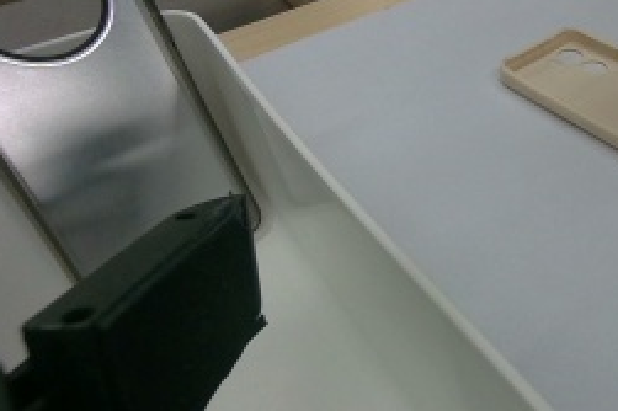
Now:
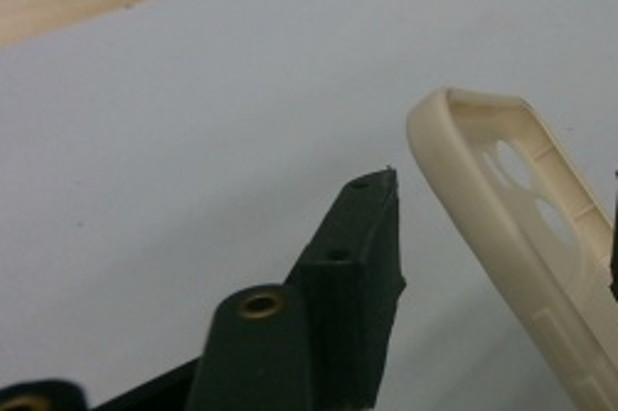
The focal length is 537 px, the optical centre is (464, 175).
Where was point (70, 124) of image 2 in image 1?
[370, 59]
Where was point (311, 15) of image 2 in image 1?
[499, 2]
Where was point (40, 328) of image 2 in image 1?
[380, 139]
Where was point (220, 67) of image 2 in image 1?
[449, 29]
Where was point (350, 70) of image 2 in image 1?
[532, 24]
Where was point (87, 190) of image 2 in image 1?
[388, 84]
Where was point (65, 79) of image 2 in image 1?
[361, 41]
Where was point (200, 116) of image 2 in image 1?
[443, 51]
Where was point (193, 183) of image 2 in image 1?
[448, 79]
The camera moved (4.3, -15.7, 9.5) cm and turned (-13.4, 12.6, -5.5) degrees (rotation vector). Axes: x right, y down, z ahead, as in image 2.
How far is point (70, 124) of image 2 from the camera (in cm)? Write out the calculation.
Same point in image 1: (370, 59)
Lens distortion: small
Without the rotation = (370, 59) rotated by (13.4, -12.6, 5.5) degrees = (247, -112)
Shift in y = -112 - 124 = -236 px
Pixels from centre = -112 - 175 = -287 px
Depth = (focal length * move down - pixels from centre * move ahead) / shift = (537 * (-15.7) - (-287) * 9.5) / (-236) = (-8430.9 - (-2726.5)) / (-236) = -5704.4 / (-236) = 24.2 cm
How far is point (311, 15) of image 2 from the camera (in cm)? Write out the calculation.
Same point in image 1: (499, 2)
Lens distortion: small
Without the rotation = (499, 2) rotated by (13.4, -12.6, 5.5) degrees = (402, -154)
Shift in y = -154 - 15 = -169 px
Pixels from centre = -154 - 175 = -329 px
Depth = (focal length * move down - pixels from centre * move ahead) / shift = (537 * (-15.7) - (-329) * 9.5) / (-169) = (-8430.9 - (-3125.5)) / (-169) = -5305.4 / (-169) = 31.4 cm
